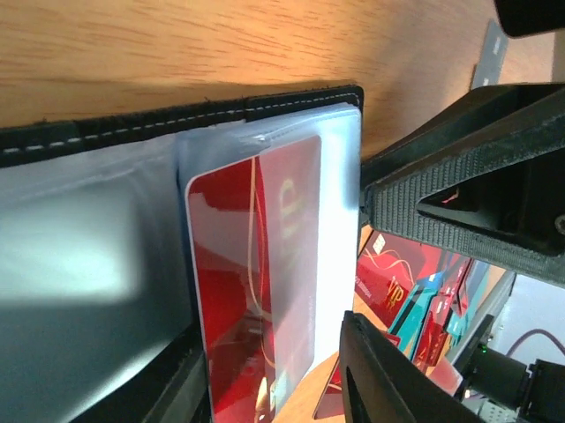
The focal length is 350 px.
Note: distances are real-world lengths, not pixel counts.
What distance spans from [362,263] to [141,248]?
117mm

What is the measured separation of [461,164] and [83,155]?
4.02 inches

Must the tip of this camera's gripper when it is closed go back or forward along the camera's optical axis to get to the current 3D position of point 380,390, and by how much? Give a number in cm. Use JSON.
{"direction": "back", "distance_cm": 2.5}

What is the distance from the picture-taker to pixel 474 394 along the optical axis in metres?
0.47

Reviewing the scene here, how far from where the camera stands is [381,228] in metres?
0.12

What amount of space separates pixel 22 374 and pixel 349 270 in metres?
0.10

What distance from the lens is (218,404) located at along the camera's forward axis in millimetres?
90

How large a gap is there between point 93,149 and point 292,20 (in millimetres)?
66

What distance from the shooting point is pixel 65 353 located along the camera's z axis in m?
0.07

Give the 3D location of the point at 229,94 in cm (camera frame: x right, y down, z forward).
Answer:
(-1.3, -3.0, 8.9)

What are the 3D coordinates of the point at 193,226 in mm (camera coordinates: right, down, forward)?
(-19, 4, 76)

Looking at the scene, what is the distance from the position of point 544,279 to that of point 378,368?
0.268 feet

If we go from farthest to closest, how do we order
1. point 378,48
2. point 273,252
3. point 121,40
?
point 378,48
point 273,252
point 121,40

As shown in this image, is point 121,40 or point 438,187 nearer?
point 121,40

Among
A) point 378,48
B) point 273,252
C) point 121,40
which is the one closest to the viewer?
point 121,40

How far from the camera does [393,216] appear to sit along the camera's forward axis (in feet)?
0.37

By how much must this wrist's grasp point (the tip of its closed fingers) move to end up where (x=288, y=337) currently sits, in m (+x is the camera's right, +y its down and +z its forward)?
(0.002, 0.008, 0.017)

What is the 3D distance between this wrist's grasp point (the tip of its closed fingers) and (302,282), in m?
0.02

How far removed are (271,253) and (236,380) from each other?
0.117 feet

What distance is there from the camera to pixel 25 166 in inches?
2.38

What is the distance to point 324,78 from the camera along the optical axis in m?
0.12

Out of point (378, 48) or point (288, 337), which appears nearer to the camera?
point (288, 337)

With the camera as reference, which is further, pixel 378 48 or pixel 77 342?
pixel 378 48

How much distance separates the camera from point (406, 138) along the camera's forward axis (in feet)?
0.44

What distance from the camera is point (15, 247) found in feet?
0.21

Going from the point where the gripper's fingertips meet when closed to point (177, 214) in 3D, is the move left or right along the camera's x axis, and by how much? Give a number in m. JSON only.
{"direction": "left", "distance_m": 0.026}

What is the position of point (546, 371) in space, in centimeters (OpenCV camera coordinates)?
(33.4, 20.3, 42.8)
